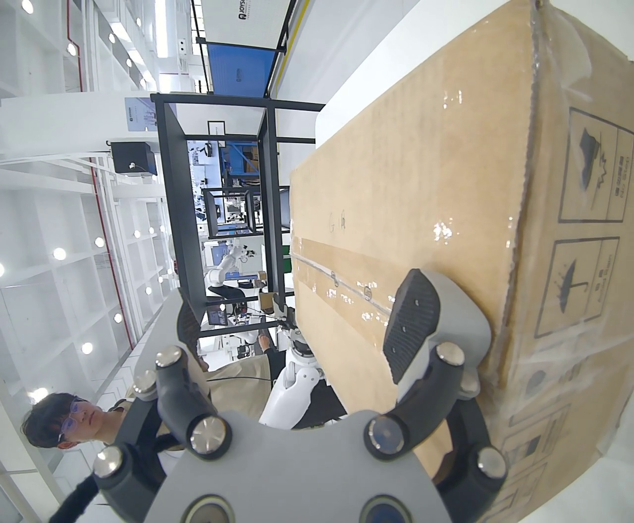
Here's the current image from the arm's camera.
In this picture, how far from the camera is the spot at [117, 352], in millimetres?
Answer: approximately 4307 millimetres
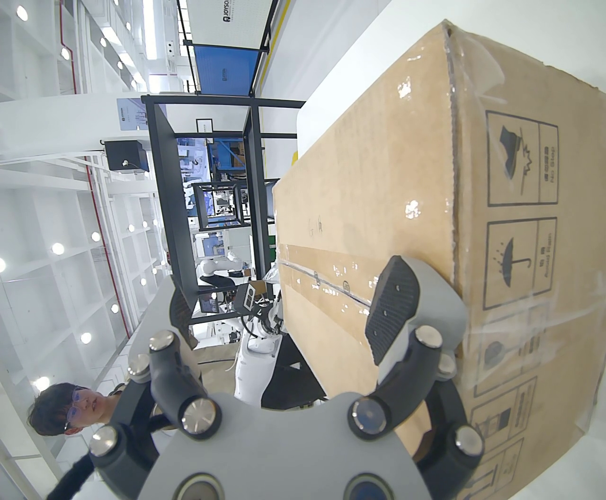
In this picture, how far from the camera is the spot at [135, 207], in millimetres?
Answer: approximately 4890 millimetres
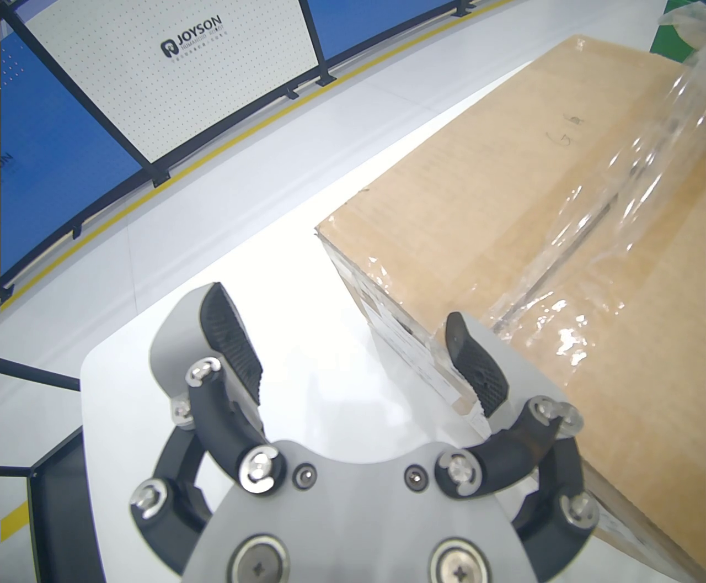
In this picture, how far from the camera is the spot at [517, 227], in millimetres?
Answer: approximately 139 millimetres
